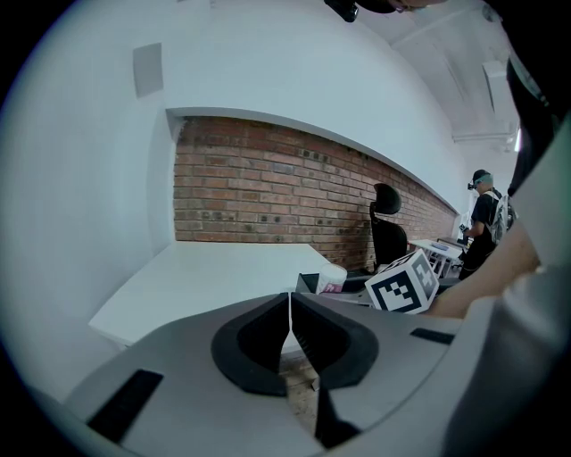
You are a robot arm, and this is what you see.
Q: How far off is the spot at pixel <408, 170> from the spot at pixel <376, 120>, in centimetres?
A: around 53.1 cm
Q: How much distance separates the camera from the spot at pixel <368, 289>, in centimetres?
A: around 15.8 cm
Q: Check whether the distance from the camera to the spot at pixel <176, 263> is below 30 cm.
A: no
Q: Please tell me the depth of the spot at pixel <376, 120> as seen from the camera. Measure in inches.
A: around 27.1 in
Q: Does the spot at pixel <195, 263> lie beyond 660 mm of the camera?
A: no
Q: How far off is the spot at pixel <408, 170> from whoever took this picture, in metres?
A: around 0.888 m
